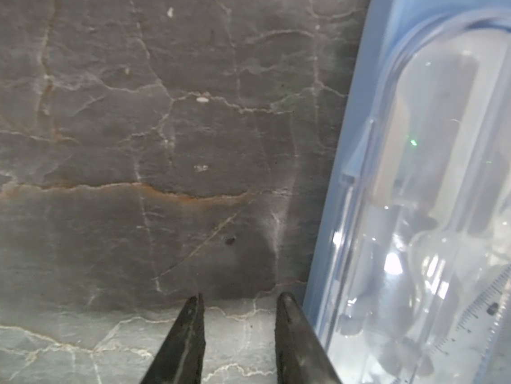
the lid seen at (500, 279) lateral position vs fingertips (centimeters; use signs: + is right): 8
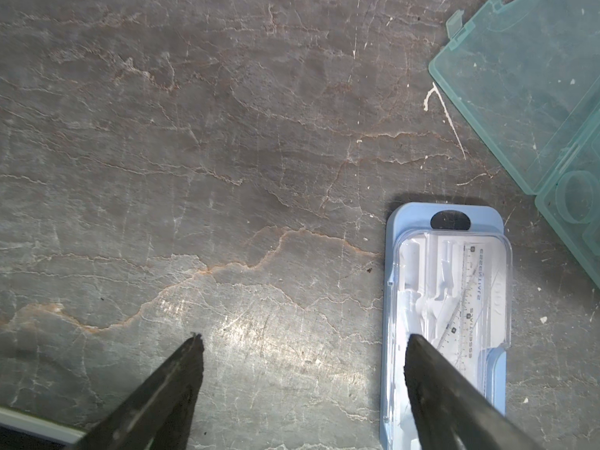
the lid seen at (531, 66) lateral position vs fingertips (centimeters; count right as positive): 22
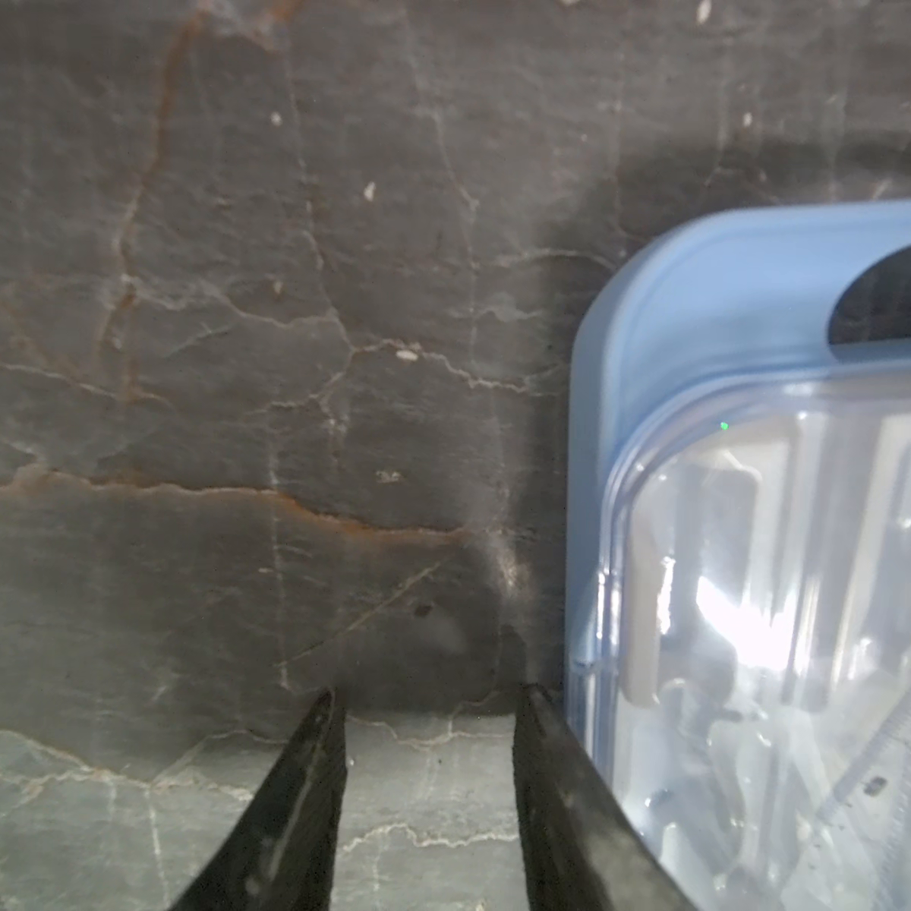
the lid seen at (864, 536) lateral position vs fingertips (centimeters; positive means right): 7
